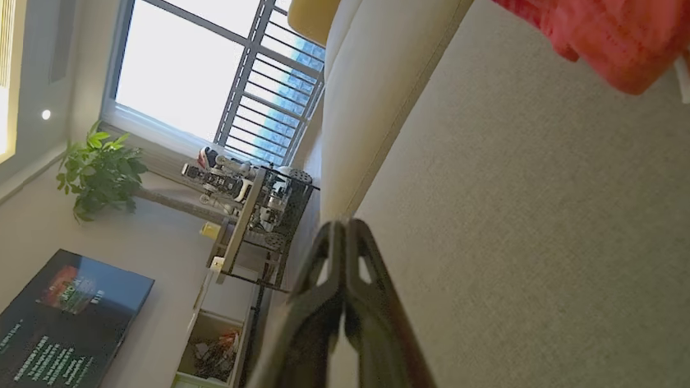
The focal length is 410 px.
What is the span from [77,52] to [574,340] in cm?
469.3

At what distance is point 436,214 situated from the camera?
0.953ft

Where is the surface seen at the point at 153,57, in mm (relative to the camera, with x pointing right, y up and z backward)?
(-1949, 1391, -4078)

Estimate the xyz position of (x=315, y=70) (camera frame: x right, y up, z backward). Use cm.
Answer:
(-30.3, 124.8, -409.3)

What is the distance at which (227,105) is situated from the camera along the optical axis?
14.050 feet

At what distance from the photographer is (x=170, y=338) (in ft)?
9.227

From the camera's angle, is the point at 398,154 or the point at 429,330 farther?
the point at 398,154

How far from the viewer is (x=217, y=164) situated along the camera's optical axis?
3.293 m

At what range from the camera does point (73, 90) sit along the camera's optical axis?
154.74 inches

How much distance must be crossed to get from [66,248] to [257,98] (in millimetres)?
2230

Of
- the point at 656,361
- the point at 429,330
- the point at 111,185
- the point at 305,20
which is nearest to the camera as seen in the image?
the point at 656,361

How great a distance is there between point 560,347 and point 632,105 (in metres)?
0.108

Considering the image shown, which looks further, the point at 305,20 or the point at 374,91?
the point at 305,20

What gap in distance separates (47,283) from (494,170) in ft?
10.966

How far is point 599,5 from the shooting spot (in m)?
0.171

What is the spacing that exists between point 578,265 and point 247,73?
4292mm

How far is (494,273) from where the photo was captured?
21.8 cm

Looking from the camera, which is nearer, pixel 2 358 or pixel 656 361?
pixel 656 361

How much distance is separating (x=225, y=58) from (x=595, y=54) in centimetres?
432.1

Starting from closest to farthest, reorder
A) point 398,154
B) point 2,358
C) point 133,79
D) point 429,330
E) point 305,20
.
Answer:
point 429,330 < point 398,154 < point 2,358 < point 305,20 < point 133,79

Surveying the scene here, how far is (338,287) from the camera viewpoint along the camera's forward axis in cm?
8.3

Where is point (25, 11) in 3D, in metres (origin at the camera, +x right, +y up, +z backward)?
(-2.242, 1.278, -2.746)

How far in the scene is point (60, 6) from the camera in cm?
326.4
